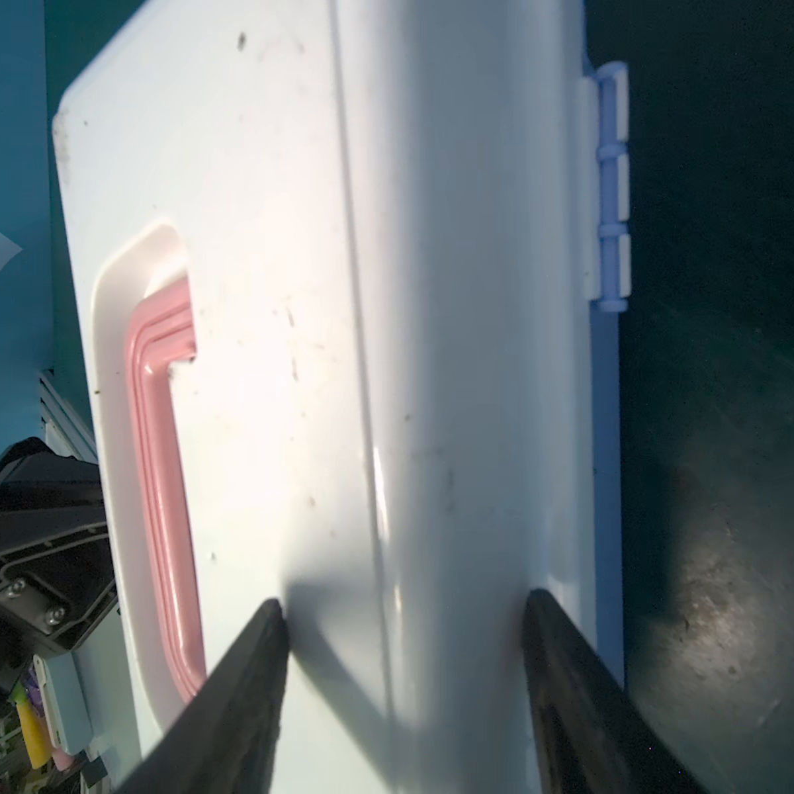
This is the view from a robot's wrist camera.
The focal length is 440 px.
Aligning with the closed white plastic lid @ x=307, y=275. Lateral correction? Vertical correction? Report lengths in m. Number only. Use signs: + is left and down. (0.013, -0.069)
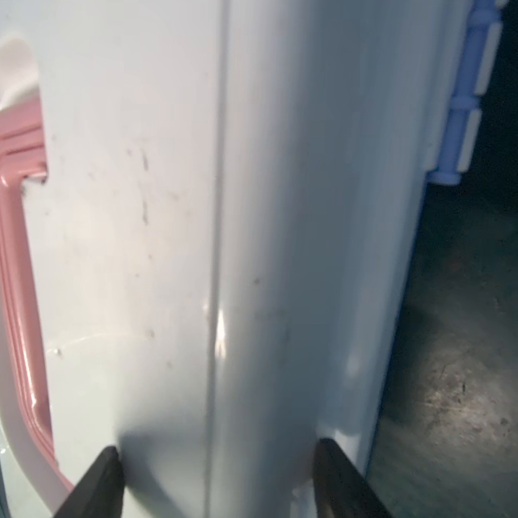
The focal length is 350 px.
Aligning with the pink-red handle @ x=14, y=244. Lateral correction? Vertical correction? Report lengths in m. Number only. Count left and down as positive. (0.057, -0.046)
